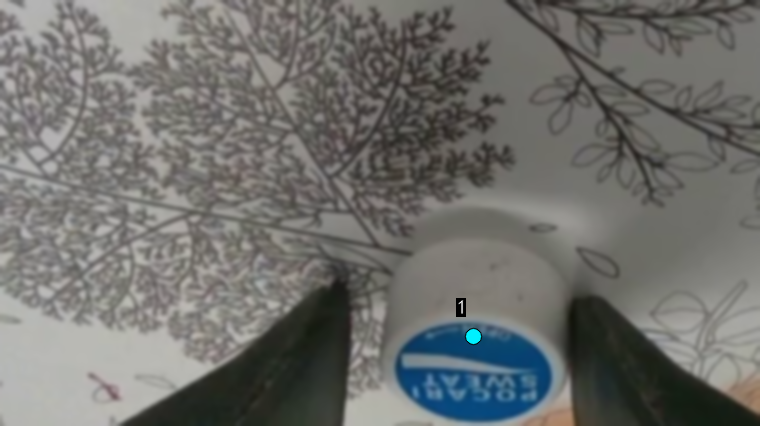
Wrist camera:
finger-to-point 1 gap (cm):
1.6
